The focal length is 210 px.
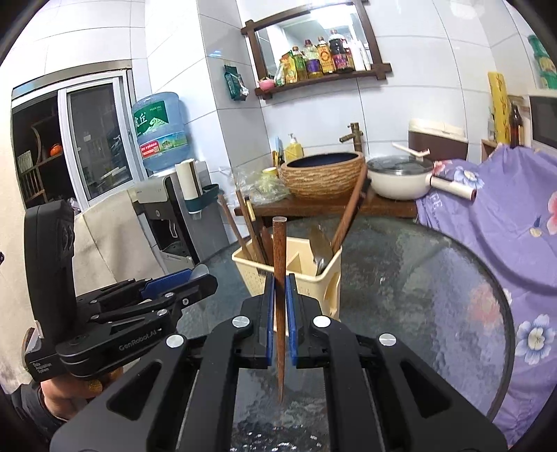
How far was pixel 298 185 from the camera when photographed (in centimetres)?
86.2

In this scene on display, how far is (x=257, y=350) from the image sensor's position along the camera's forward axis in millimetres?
68

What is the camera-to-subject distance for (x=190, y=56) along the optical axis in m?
0.766

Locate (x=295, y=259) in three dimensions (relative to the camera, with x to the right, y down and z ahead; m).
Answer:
(0.025, 0.051, 0.312)

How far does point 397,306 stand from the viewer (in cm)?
32.2

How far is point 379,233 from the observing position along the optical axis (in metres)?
0.554

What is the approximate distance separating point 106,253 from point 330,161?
127.6 cm

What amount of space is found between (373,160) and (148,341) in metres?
0.918

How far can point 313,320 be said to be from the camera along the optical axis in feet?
0.258

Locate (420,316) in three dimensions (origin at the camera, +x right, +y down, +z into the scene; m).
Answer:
(0.244, 0.158, 0.283)

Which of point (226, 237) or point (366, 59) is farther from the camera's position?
point (226, 237)

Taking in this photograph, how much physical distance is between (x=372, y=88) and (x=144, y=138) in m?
1.159

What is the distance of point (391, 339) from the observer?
0.216 ft

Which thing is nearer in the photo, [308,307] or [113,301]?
[308,307]

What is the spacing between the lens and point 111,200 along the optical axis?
868mm

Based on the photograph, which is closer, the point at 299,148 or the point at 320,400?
the point at 320,400

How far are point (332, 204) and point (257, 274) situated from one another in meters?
0.577

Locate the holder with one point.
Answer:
(296, 268)
